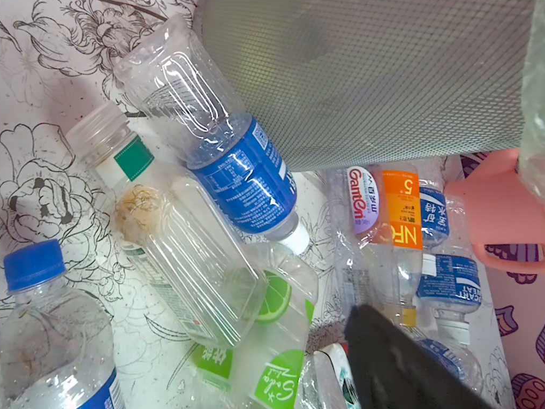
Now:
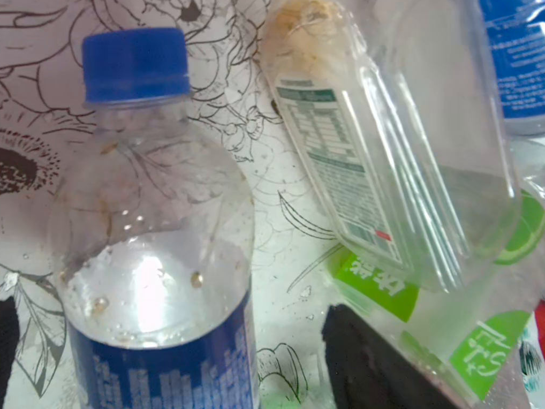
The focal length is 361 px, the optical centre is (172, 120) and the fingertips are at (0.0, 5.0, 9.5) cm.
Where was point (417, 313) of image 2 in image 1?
[233, 370]
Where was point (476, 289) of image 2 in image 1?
[257, 341]
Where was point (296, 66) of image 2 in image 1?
[125, 237]
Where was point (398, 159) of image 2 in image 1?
[182, 276]
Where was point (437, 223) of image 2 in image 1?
[213, 305]
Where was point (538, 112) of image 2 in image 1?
[269, 226]
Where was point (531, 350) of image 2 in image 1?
[351, 386]
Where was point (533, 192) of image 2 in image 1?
[277, 272]
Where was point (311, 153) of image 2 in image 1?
[151, 283]
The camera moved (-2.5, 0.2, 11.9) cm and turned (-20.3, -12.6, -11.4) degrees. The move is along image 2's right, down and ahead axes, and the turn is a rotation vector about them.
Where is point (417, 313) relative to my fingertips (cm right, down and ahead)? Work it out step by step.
In image 1: (233, 370)
Lens distortion: small
With the camera's turn undone = (233, 370) rotated by (20.3, 12.6, 11.4) degrees = (268, 233)
Shift in x = 268 - 417 = -149 px
Pixels from centre = 268 - 172 = 96 px
Depth = (focal length * move right - pixels from centre * move ahead) / shift = (361 * (-2.5) - 96 * 11.9) / (-149) = (-902.5 - 1142.4) / (-149) = -2044.9 / (-149) = 13.7 cm
Right of the camera ~ 9.4 cm
Down from the camera ~ 6.9 cm
From the fingertips = (right, down, depth) - fingertips = (9.4, 6.9, 13.7) - (0.0, 5.0, 9.5) = (9.4, 1.9, 4.2) cm
Between the fingers? no
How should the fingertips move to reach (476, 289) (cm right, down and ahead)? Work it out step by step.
In image 1: (257, 341)
Lens distortion: small
With the camera's turn undone = (257, 341) rotated by (20.3, 12.6, 11.4) degrees = (297, 218)
Shift in x = 297 - 476 = -179 px
Pixels from centre = 297 - 172 = 125 px
Depth = (focal length * move right - pixels from centre * move ahead) / shift = (361 * (-2.5) - 125 * 11.9) / (-179) = (-902.5 - 1487.5) / (-179) = -2390 / (-179) = 13.4 cm
Right of the camera ~ 11.4 cm
Down from the camera ~ 5.9 cm
From the fingertips = (right, down, depth) - fingertips = (11.4, 5.9, 13.4) - (0.0, 5.0, 9.5) = (11.4, 0.9, 3.9) cm
Between the fingers? no
